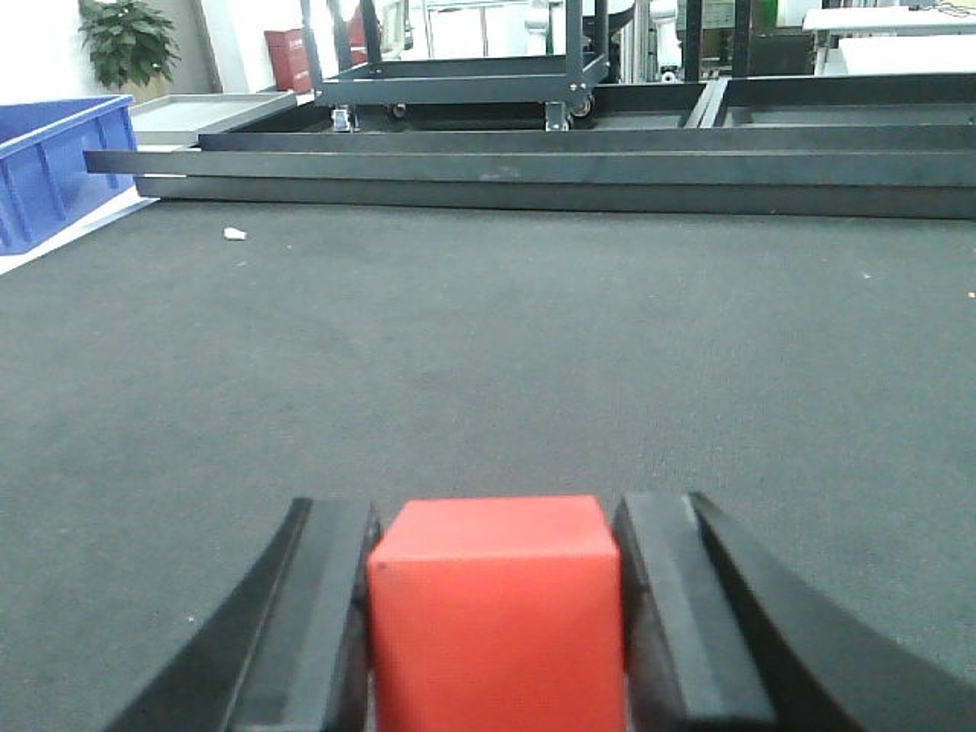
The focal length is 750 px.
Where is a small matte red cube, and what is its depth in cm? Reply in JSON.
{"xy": [496, 612], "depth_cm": 9.7}
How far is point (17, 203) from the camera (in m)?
1.164
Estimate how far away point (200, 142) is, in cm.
135.4
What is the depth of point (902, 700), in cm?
6.6
